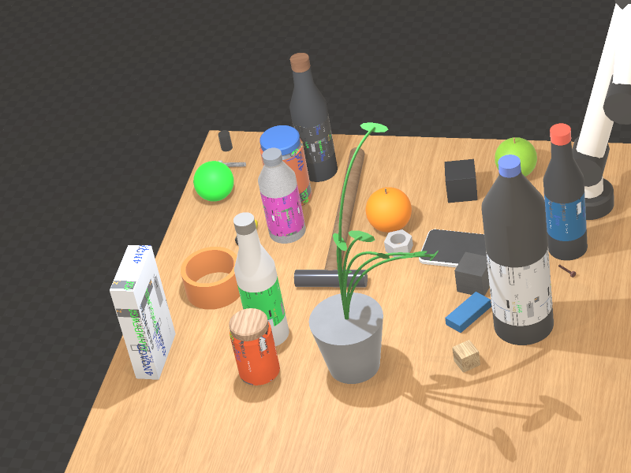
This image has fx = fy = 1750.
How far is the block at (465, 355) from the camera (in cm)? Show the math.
True size ~ 3.9 cm
Edges: (460, 344), (471, 368)
Apparent size = sqrt((471 - 460)**2 + (368 - 344)**2) = 26 px
Depth = focal length * true size / apparent size = 1750 * 3.9 / 26 = 262.5 cm
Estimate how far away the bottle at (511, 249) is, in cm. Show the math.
True size ~ 8.6 cm
Edges: (486, 252), (547, 247)
Apparent size = sqrt((547 - 486)**2 + (252 - 247)**2) = 61 px
Depth = focal length * true size / apparent size = 1750 * 8.6 / 61 = 246.7 cm
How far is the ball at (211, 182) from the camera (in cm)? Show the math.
True size ~ 6.6 cm
Edges: (199, 195), (227, 166)
Apparent size = sqrt((227 - 199)**2 + (195 - 166)**2) = 40 px
Depth = focal length * true size / apparent size = 1750 * 6.6 / 40 = 288.8 cm
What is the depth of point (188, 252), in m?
2.811
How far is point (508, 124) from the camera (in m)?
4.095
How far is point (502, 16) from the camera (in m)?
4.422
